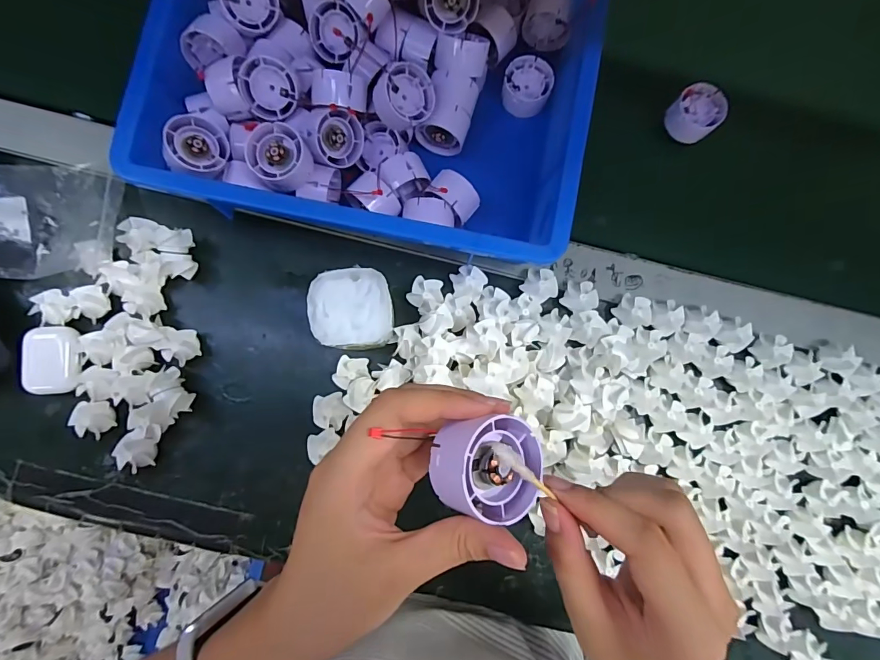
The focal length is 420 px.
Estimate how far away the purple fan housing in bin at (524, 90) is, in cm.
41.2
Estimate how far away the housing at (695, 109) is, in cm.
41.7
